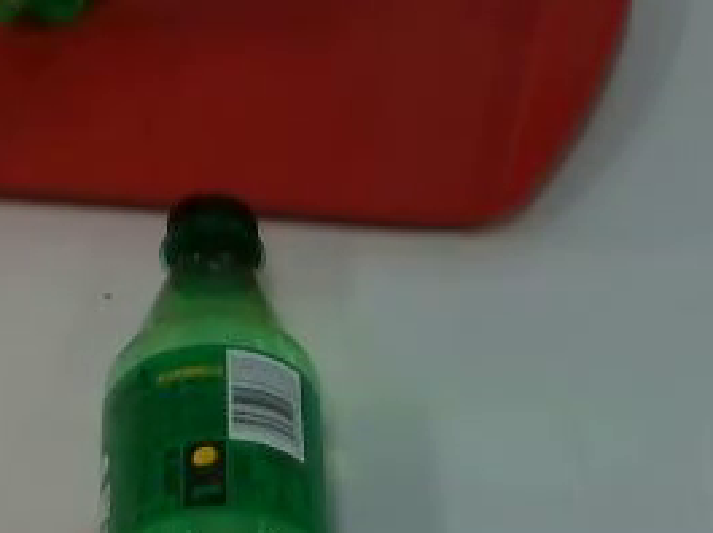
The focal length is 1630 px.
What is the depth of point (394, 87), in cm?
62.1
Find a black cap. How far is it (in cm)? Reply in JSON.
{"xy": [208, 224], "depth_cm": 51.7}
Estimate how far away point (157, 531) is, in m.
0.419
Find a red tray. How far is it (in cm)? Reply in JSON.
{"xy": [359, 20], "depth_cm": 64.9}
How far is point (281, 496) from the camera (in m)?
0.434
